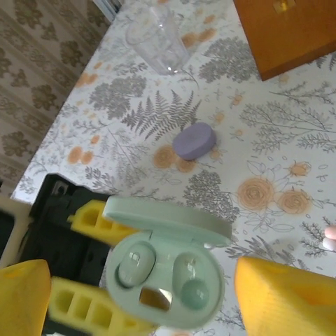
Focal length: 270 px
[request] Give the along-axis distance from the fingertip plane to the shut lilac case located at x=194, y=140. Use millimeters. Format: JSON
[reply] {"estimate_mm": 281}
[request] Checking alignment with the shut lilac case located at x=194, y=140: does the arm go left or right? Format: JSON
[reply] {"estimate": "right"}
